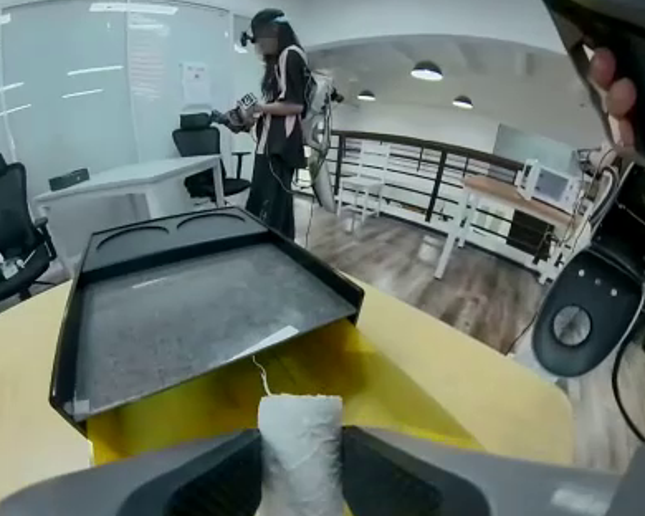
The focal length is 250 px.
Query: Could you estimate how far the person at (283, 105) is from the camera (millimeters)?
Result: roughly 1166 millimeters
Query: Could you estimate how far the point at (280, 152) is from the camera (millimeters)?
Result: roughly 1246 millimeters
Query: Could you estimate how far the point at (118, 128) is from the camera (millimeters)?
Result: roughly 1670 millimeters
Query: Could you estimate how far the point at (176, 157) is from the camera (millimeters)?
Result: roughly 2173 millimeters
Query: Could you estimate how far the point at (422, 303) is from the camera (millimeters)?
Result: roughly 1563 millimeters
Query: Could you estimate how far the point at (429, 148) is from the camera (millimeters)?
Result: roughly 2626 millimeters
